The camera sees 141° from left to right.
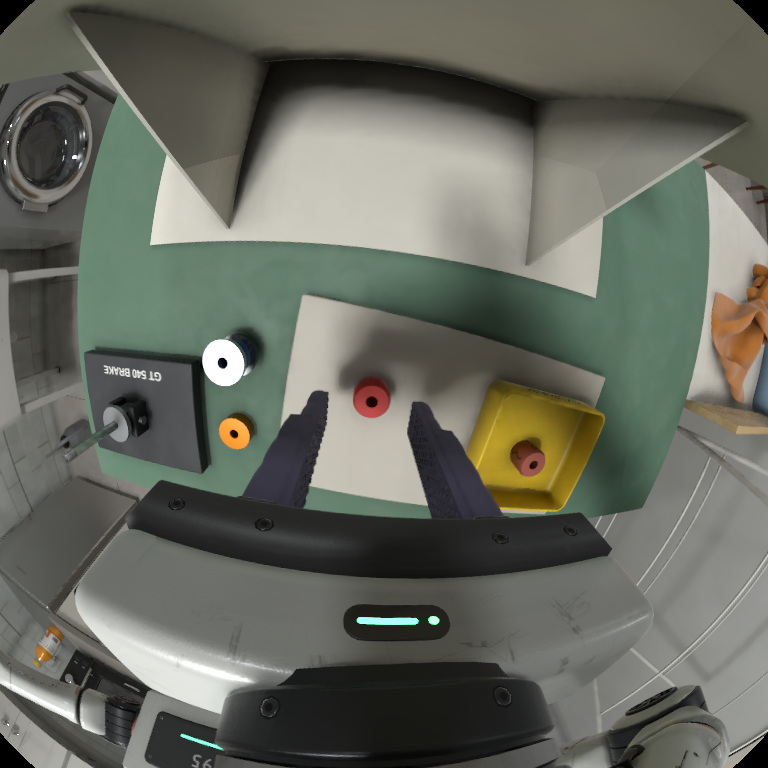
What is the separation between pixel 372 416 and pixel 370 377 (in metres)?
0.031

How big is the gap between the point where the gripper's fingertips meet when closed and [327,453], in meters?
0.084

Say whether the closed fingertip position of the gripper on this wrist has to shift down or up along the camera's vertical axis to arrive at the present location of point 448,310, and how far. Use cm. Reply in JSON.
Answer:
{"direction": "up", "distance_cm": 7.9}

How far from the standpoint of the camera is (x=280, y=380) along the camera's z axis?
25.5cm

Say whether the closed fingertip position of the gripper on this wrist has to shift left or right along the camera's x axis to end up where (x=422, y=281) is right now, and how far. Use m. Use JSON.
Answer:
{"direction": "right", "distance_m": 0.041}

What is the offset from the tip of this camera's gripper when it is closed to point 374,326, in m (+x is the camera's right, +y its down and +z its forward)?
(0.003, -0.064, 0.032)

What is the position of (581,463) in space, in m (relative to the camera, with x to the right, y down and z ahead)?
(0.192, 0.077, 0.255)

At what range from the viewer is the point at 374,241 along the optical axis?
22.5 centimetres

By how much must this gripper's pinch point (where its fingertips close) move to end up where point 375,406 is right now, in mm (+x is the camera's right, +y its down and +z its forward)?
(4, -3, 24)

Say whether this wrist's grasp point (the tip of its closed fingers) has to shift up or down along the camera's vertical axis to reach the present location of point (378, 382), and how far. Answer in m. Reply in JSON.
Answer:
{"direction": "up", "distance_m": 0.020}

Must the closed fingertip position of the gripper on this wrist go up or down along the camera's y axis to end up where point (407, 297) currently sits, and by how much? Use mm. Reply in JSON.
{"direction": "up", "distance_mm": 88}

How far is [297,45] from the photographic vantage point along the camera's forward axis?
0.128 metres

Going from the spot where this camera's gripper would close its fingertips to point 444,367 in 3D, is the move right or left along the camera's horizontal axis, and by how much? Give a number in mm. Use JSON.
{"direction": "right", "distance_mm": 59}

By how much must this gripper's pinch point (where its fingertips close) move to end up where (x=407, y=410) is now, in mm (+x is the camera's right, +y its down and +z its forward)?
(30, 3, 54)

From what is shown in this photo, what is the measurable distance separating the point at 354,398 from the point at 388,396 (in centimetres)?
2.5

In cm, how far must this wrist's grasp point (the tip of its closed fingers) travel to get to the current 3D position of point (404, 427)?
6.6

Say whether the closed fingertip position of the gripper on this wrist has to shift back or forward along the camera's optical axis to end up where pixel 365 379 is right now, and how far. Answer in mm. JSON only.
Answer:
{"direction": "forward", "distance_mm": 32}

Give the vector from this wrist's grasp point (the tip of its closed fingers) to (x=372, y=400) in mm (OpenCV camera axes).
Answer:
(1, -6, 39)

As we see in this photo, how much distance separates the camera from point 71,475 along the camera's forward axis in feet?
3.912

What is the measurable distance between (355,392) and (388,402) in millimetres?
25
